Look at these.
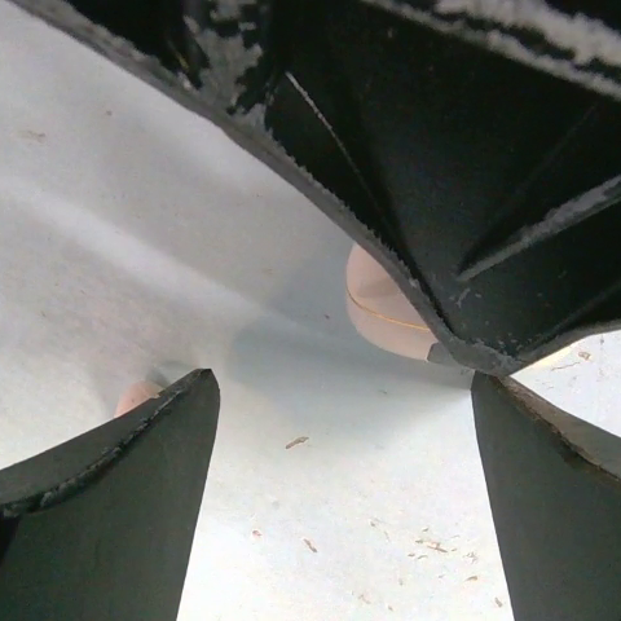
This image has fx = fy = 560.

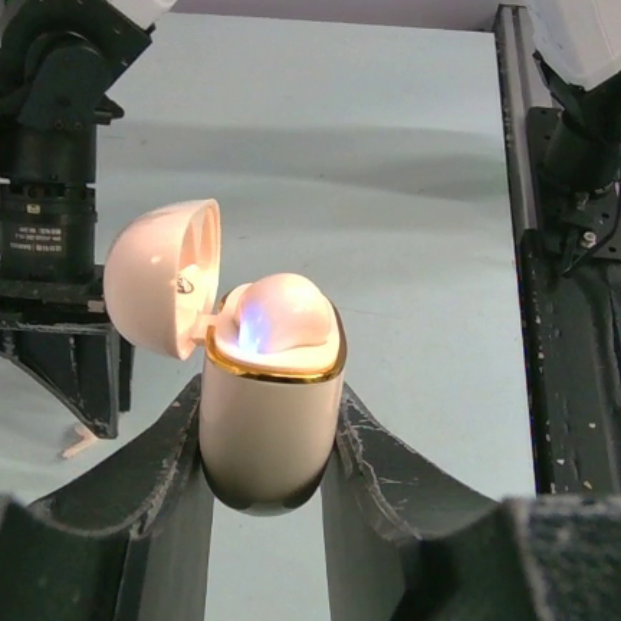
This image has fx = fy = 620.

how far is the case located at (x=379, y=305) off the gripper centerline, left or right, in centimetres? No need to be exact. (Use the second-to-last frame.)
Probably 1 centimetre to the right.
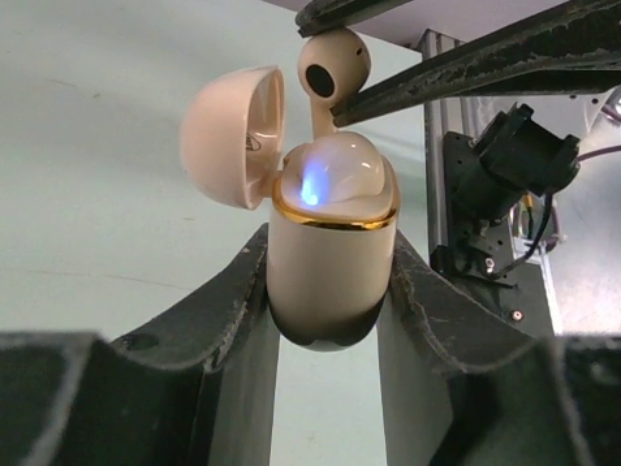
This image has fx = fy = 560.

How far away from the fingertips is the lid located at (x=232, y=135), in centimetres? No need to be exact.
It measures 7 centimetres.
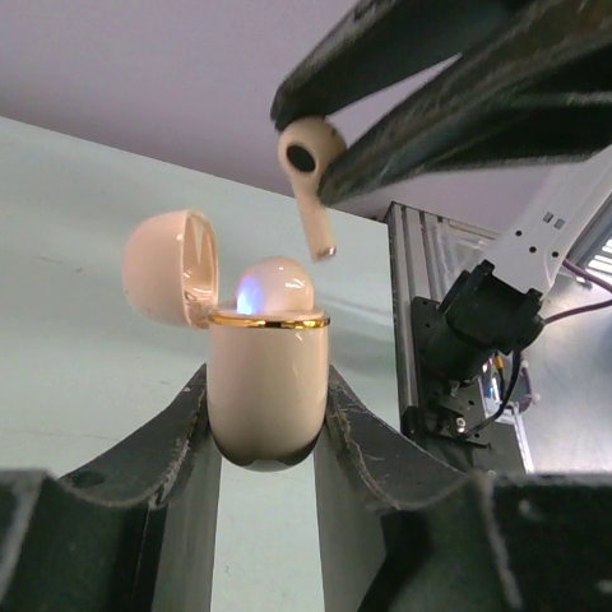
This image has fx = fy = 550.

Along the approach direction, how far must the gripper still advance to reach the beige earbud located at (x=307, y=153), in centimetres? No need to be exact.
Something like 2 centimetres.
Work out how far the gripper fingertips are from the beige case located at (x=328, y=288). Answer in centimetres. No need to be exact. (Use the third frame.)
6 centimetres, roughly.
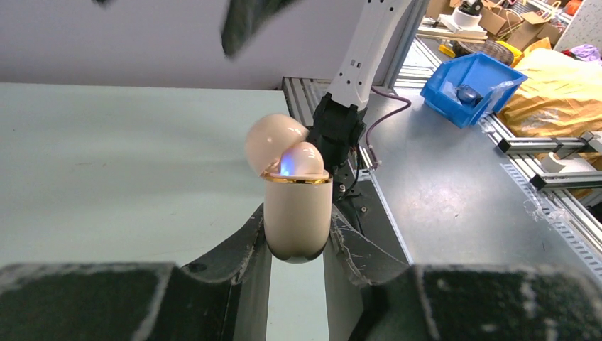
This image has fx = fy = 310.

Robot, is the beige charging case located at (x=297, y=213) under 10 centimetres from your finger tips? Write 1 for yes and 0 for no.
1
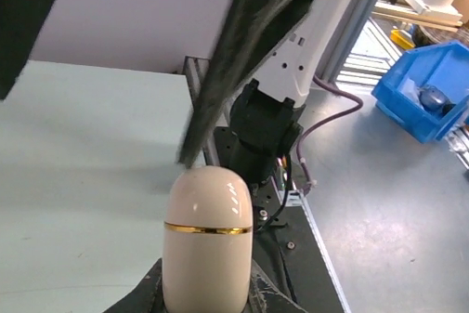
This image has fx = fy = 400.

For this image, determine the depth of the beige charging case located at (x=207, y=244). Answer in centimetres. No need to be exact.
Roughly 9 centimetres.
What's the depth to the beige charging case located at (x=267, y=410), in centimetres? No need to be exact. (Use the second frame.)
Somewhere near 9 centimetres.
